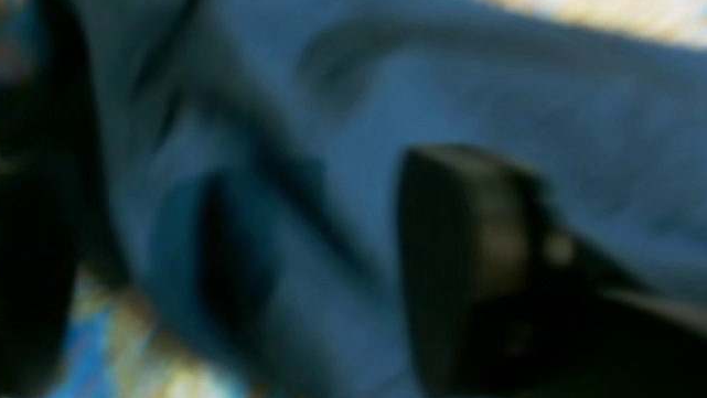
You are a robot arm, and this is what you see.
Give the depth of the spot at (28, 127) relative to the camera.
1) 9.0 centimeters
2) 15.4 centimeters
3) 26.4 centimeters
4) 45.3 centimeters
2
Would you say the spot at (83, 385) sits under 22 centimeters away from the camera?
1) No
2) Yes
2
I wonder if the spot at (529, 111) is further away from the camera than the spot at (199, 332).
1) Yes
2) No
1
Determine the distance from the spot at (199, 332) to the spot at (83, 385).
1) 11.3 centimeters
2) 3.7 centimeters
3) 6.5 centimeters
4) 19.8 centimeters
2
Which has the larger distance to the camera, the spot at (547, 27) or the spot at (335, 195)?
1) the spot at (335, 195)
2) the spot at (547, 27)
2
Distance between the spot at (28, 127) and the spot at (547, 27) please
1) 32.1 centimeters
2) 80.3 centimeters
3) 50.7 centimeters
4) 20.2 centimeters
4
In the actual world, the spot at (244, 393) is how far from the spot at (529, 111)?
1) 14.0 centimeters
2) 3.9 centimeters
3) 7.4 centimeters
1
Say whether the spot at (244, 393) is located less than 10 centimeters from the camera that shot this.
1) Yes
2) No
2
